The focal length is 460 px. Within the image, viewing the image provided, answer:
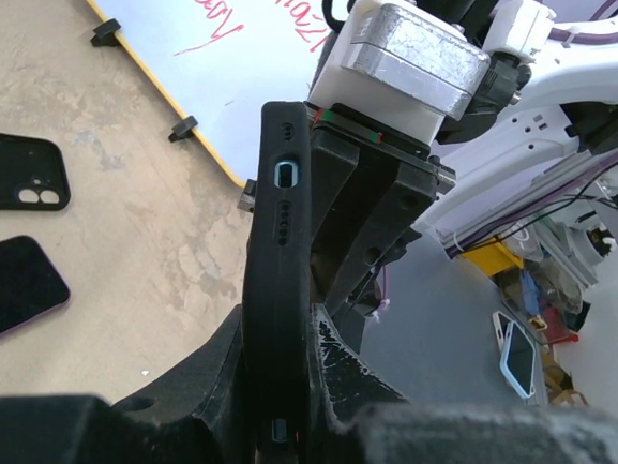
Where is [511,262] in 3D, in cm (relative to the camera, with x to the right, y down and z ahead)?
(42.6, 6.3, 96.7)

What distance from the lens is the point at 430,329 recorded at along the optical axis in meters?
0.743

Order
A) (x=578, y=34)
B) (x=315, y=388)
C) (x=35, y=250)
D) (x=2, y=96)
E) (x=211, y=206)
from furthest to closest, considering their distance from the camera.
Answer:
(x=211, y=206), (x=2, y=96), (x=35, y=250), (x=578, y=34), (x=315, y=388)

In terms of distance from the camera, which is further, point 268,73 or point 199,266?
point 268,73

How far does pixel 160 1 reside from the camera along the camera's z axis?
0.566 m

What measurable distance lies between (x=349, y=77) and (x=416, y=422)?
167 millimetres

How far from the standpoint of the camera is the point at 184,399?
0.239 ft

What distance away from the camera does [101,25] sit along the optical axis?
0.548 meters

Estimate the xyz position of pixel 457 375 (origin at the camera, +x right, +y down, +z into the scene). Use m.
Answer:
(0.237, 0.229, 0.731)

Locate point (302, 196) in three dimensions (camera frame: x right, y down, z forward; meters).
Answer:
(-0.001, -0.008, 0.100)

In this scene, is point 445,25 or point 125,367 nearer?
point 445,25

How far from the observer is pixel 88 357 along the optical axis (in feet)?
1.249

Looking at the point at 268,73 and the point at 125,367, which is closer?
the point at 125,367

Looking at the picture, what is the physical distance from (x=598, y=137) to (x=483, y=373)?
0.478 meters

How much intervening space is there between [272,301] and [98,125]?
0.494 m

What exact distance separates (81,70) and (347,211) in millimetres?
458

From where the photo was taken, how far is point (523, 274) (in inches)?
41.41

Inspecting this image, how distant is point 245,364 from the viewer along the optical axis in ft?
0.298

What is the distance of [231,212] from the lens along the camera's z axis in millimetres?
580

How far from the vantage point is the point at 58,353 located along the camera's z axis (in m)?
0.367

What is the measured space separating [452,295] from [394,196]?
70.3cm

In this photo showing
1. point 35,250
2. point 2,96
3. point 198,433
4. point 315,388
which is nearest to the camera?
point 198,433

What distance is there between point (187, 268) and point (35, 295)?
0.505ft
